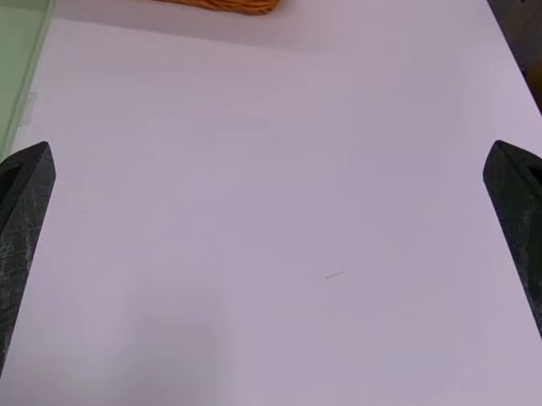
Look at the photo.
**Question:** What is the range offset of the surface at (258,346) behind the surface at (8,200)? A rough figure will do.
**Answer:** 21 centimeters.

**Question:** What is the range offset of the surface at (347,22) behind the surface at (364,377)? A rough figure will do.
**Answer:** 18 centimeters.

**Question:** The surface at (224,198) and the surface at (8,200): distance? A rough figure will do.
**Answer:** 26 centimeters.

